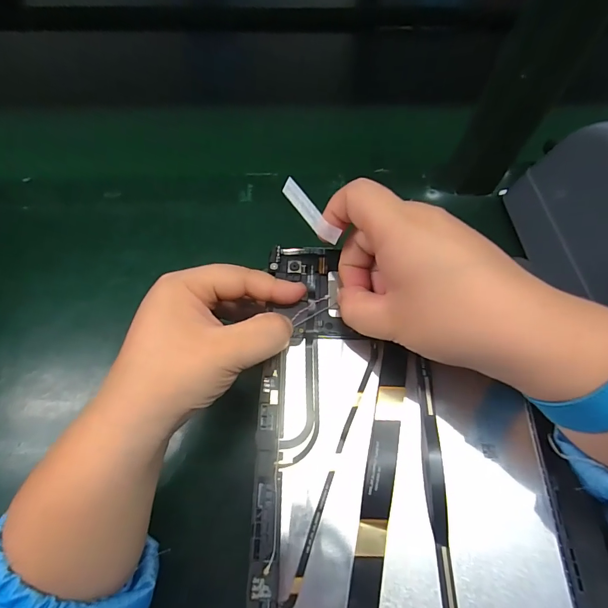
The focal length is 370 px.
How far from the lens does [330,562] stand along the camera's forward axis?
0.168 metres

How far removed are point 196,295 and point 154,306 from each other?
2.2 centimetres

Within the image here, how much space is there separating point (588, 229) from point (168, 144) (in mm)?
491

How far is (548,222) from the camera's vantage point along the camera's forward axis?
0.322m

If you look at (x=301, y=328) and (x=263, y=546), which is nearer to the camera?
(x=263, y=546)

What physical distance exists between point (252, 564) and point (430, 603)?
0.260ft

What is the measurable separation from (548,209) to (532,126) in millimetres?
75

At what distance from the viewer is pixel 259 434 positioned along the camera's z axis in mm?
187

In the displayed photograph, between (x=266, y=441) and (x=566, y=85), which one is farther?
(x=566, y=85)

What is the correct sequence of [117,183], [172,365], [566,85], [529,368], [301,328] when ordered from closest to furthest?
1. [529,368]
2. [172,365]
3. [301,328]
4. [566,85]
5. [117,183]

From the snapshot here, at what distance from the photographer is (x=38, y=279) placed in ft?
1.106

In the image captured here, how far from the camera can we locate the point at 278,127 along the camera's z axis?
57.4cm

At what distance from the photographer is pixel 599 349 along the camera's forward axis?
0.141 meters

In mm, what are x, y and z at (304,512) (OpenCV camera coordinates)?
(0, 98, 176)

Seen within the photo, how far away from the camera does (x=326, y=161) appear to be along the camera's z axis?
44.1cm

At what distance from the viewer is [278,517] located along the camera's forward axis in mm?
174

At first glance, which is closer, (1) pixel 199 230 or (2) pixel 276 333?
(2) pixel 276 333

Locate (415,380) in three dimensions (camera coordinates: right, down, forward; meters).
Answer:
(0.061, 0.042, 0.204)

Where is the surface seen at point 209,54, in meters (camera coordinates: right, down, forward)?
(-0.204, -0.540, 0.806)

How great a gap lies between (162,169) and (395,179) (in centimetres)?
26.4

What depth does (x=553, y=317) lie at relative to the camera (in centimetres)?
15.0

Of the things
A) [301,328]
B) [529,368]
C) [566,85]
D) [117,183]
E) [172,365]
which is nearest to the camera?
[529,368]

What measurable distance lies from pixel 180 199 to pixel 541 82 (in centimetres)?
34.2
